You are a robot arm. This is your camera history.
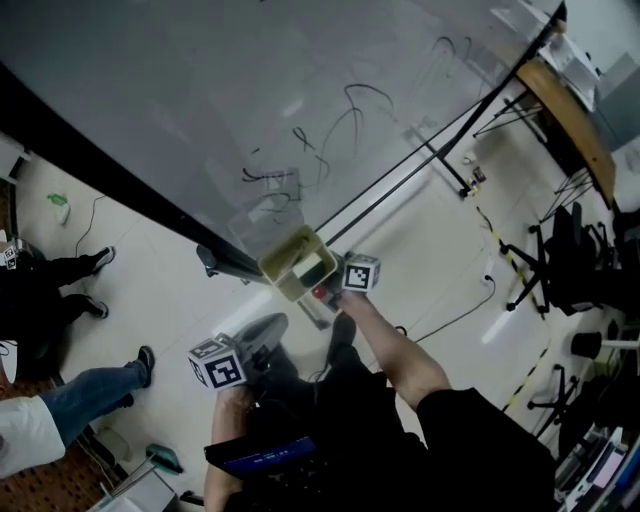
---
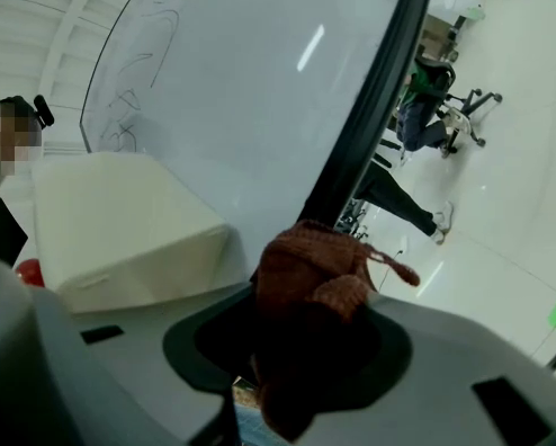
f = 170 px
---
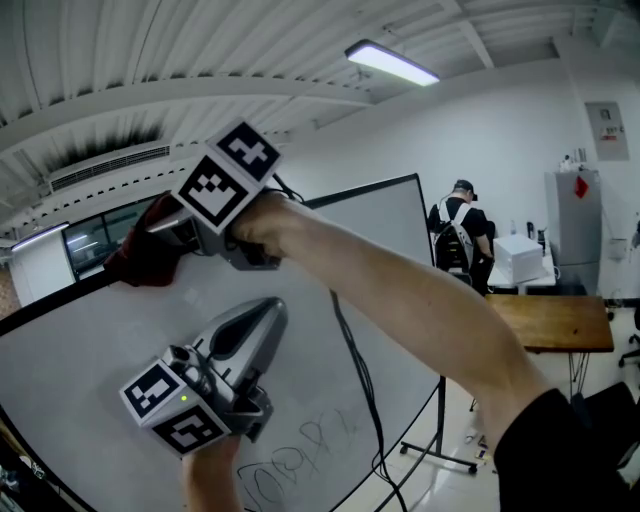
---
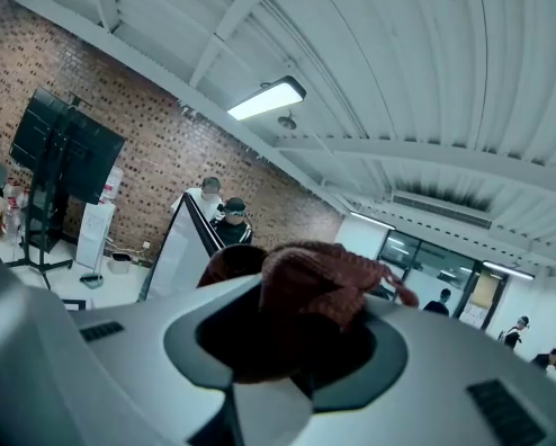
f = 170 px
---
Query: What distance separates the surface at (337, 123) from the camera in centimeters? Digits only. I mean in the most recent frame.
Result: 155.3
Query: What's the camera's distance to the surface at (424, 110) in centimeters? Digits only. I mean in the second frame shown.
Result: 83.5
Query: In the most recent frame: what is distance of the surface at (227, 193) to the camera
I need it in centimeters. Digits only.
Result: 262.6
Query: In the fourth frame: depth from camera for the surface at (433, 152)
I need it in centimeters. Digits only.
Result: 105.3
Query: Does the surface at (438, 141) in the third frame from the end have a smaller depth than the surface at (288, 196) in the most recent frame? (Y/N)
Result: Y
